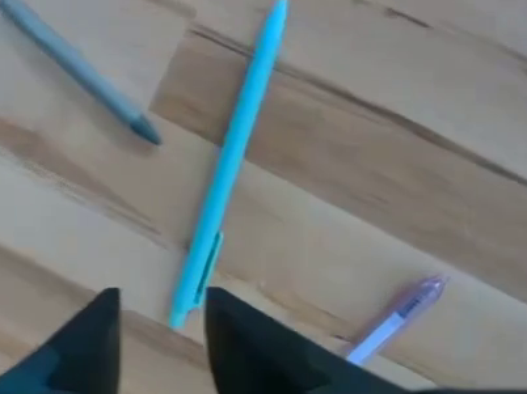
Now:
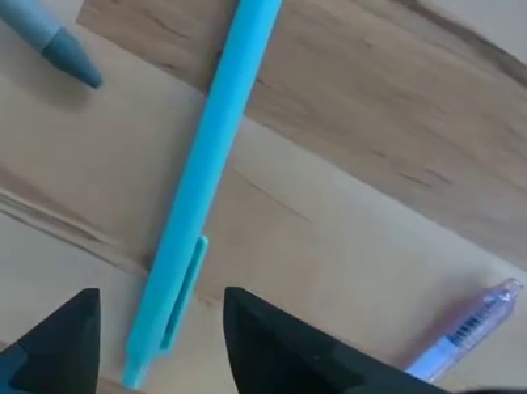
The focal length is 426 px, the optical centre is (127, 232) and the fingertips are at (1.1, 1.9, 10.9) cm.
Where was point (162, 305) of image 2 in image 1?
[194, 276]
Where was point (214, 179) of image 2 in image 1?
[225, 198]
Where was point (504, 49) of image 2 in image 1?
[417, 122]
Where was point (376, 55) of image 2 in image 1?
[330, 127]
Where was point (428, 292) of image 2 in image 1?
[379, 277]
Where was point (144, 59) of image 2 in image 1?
[185, 129]
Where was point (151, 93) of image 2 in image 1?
[189, 147]
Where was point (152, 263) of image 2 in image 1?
[189, 248]
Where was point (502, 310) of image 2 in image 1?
[435, 294]
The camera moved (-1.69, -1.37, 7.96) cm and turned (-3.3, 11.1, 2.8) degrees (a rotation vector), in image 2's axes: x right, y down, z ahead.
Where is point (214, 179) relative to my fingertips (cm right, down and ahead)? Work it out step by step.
In image 1: (225, 198)
Lens distortion: small
With the camera's turn undone = (225, 198) rotated by (3.3, -11.1, -2.8) degrees = (139, 172)
Parallax in x = 139 − 214 = -75 px
Pixels from centre = 139 − 127 = 12 px
Depth = (focal length × move right − pixels from centre × move ahead) / parallax = (426 × (-1.69) − 12 × 7.96) / (-75) = (-719.94 − 95.52) / (-75) = -815.46 / (-75) = 10.9 cm
Right of the camera = (x − centre x) × depth / focal length = (214 − 127) × 10.9 / 426 = 2.2 cm
Down from the camera = (y − centre y) × depth / focal length = (179 − 232) × 10.9 / 426 = -1.4 cm
Offset = (right, down, depth) − fingertips = (2.2, -1.4, 10.9) − (1.1, 1.9, 10.9) = (1.1, -3.3, 0.0) cm
Between the fingers? no
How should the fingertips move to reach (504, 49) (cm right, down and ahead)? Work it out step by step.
In image 1: (417, 122)
Lens distortion: small
With the camera's turn undone = (417, 122) rotated by (3.3, -11.1, -2.8) degrees = (307, 97)
Parallax in x = 307 − 504 = -197 px
Pixels from centre = 307 − 127 = 180 px
Depth = (focal length × move right − pixels from centre × move ahead) / parallax = (426 × (-1.69) − 180 × 7.96) / (-197) = (-719.94 − 1432.8) / (-197) = -2152.74 / (-197) = 10.9 cm
Right of the camera = (x − centre x) × depth / focal length = (504 − 127) × 10.9 / 426 = 9.6 cm
Down from the camera = (y − centre y) × depth / focal length = (49 − 232) × 10.9 / 426 = -4.7 cm
Offset = (right, down, depth) − fingertips = (9.6, -4.7, 10.9) − (1.1, 1.9, 10.9) = (8.5, -6.6, 0.0) cm
Between the fingers? no
